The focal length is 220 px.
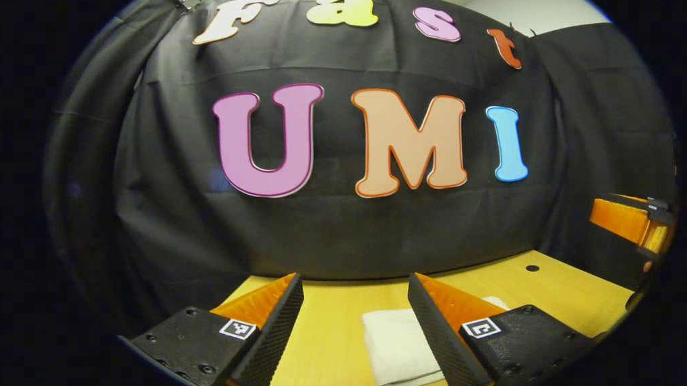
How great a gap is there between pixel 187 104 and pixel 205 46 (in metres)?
0.23

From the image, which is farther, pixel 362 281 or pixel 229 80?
pixel 362 281

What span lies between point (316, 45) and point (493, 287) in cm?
96.7

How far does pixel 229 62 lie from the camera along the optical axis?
445 mm

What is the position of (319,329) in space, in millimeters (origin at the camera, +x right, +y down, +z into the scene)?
(-66, 387, 434)

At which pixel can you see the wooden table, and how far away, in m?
[332,313], 0.504 m

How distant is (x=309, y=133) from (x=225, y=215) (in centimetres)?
36.2

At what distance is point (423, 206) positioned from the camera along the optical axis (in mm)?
554

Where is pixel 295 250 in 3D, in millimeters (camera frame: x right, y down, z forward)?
(-140, 192, 598)

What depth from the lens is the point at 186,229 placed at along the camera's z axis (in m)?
0.55

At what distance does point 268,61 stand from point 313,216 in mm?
504

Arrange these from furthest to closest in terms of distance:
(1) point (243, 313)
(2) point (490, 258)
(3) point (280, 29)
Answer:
(2) point (490, 258)
(3) point (280, 29)
(1) point (243, 313)

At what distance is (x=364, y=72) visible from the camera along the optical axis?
50.5 centimetres

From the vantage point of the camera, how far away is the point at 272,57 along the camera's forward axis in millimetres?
463

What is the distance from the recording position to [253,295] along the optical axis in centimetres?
12.0

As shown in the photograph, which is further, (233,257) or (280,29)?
(233,257)

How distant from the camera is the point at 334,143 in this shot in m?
0.52

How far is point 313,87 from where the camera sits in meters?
0.50

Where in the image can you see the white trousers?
[398,346]
